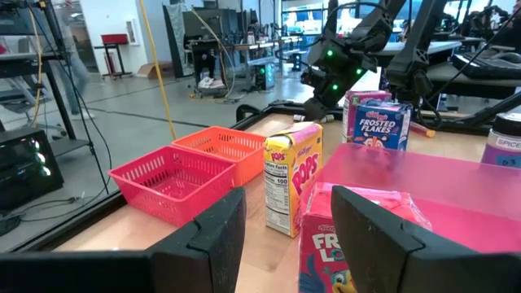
Should a person facing the camera turn right to look at the blue cereal box at pixel (383, 121)?

no

After exchanging the two side halves of this picture, would the right half contain the blue cereal box at pixel (383, 121)?

no

